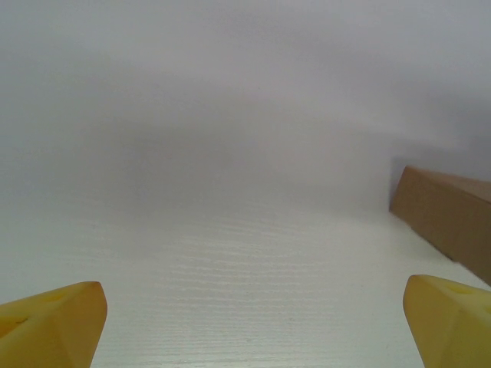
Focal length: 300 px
Operator: how far in front of the tool tip is the brown cardboard paper box at x=461, y=210, along the approach
Report lengths in cm. Number only.
Robot: 9
Operator: Compute the lateral displacement of the brown cardboard paper box at x=461, y=210 from the center of the fingertips. Report lengths in cm.
Robot: right: 13
